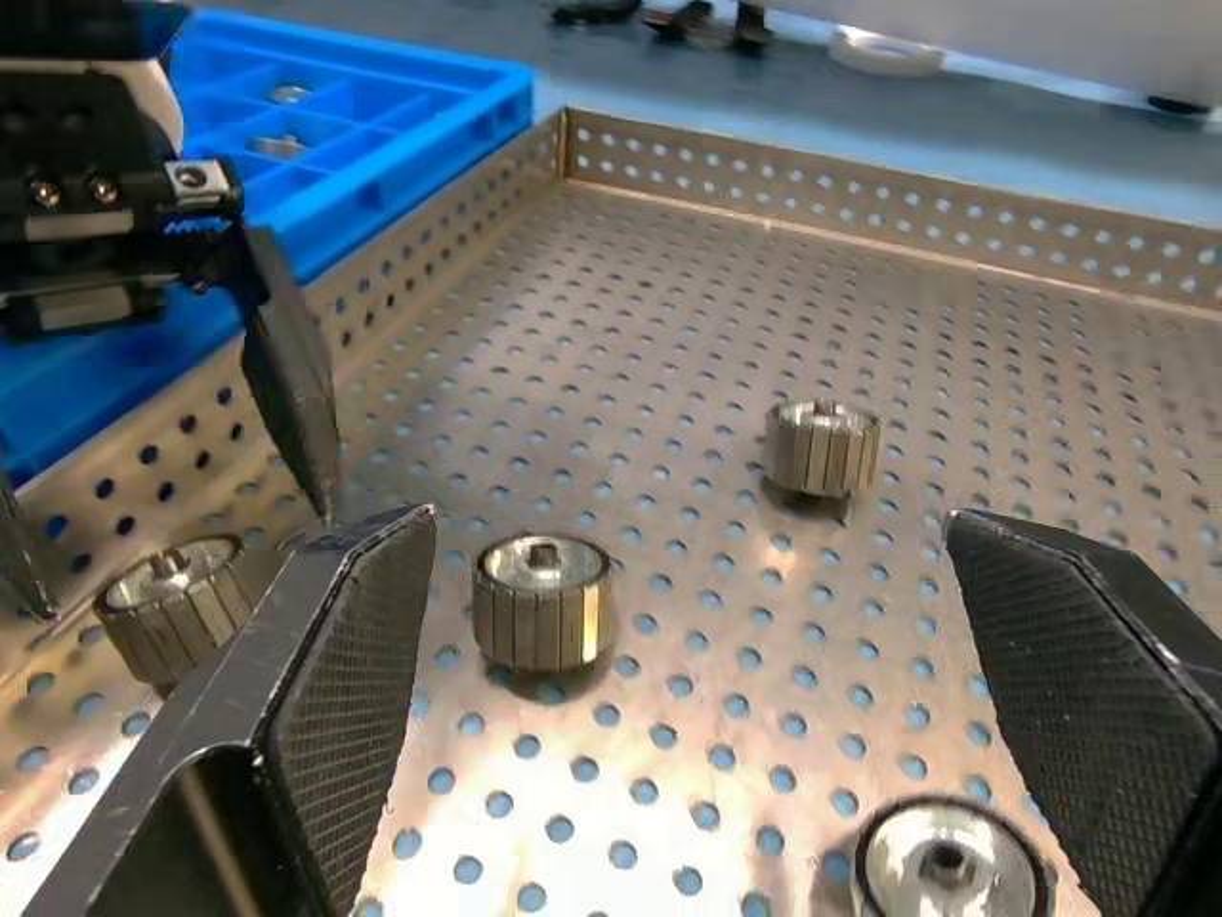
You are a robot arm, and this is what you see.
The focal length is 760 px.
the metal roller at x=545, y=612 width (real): 3.6 centimeters
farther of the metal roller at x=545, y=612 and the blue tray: the blue tray
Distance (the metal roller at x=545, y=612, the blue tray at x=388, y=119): 31.6 centimeters
